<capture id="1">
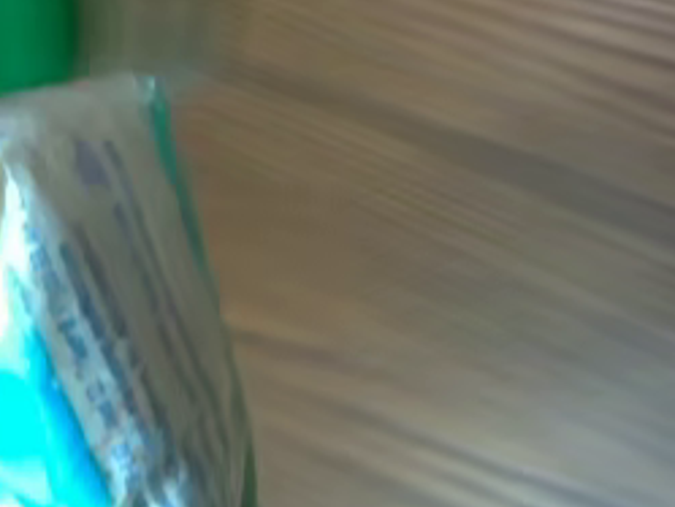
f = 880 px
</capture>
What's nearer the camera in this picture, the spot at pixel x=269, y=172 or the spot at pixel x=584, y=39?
the spot at pixel x=584, y=39
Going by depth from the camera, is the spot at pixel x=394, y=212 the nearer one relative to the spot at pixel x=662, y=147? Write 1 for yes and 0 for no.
0
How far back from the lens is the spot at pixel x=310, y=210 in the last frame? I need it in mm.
324 millimetres
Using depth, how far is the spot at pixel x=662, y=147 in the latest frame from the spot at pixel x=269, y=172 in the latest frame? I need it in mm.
133 millimetres
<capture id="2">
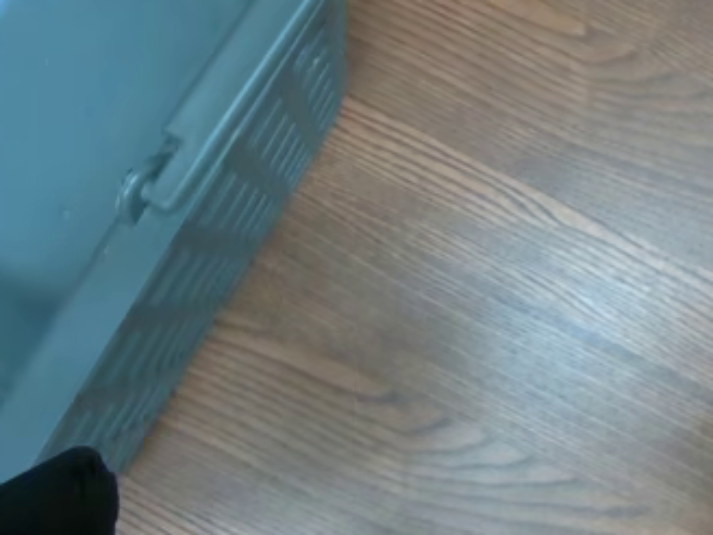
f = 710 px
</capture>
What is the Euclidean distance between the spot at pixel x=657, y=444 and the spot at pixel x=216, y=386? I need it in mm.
292 millimetres
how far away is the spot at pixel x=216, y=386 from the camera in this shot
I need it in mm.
482 millimetres
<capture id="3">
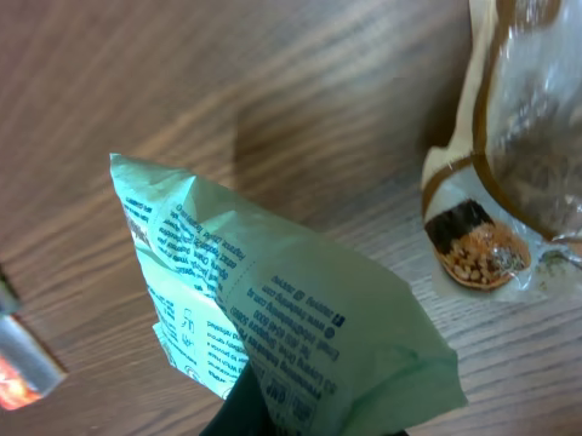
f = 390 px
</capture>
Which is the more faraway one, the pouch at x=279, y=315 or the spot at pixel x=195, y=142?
the spot at pixel x=195, y=142
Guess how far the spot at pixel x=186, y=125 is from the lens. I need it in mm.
197 millimetres
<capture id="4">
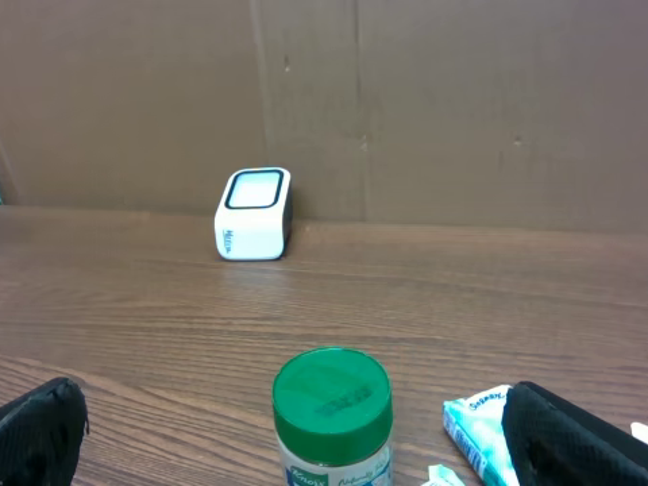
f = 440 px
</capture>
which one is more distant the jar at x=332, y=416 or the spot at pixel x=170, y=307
the spot at pixel x=170, y=307
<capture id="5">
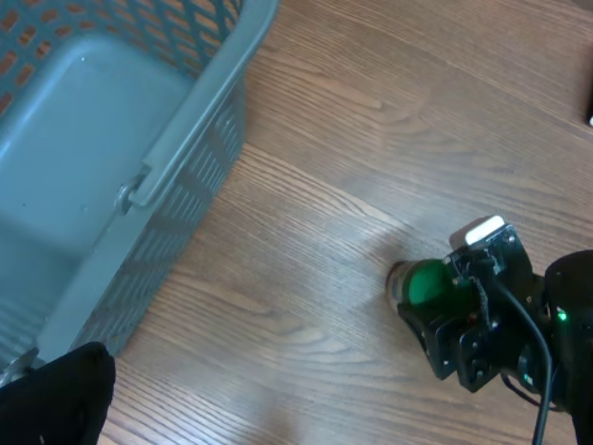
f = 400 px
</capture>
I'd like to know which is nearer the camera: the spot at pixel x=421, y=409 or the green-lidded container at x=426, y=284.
the green-lidded container at x=426, y=284
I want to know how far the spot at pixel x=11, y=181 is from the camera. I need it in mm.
478 millimetres
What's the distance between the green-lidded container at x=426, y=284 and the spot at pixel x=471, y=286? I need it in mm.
58 millimetres
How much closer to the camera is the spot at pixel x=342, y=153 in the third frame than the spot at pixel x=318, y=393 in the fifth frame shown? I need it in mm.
276 millimetres
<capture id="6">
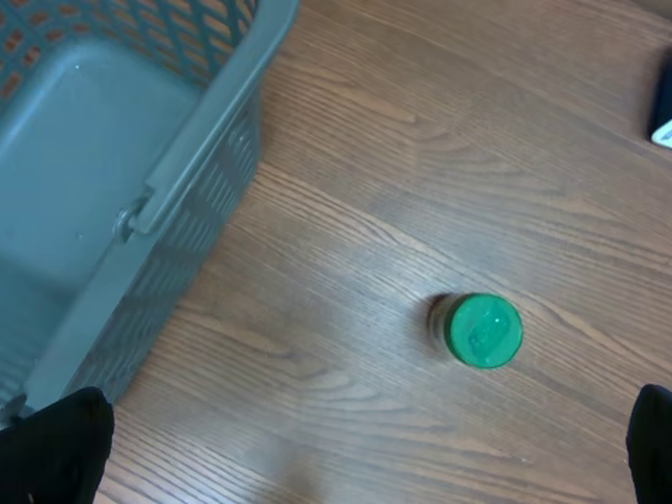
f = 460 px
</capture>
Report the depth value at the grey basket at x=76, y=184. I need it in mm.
471 millimetres
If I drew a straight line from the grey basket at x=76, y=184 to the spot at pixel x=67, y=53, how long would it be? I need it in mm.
137 millimetres
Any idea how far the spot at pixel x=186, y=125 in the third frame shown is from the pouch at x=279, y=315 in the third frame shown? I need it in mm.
148 millimetres
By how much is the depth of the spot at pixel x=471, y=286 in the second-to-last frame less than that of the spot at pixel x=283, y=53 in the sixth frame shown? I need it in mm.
169 millimetres
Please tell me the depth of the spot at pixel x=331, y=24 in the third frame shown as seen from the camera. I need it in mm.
158 millimetres
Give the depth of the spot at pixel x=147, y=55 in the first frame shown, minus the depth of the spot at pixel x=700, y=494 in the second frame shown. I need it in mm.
-137 millimetres
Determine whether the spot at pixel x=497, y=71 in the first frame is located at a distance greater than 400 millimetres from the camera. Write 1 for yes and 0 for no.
0
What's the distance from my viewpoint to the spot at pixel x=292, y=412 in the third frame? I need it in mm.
64 millimetres
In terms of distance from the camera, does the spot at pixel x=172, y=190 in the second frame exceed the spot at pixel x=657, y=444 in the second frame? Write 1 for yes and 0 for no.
0
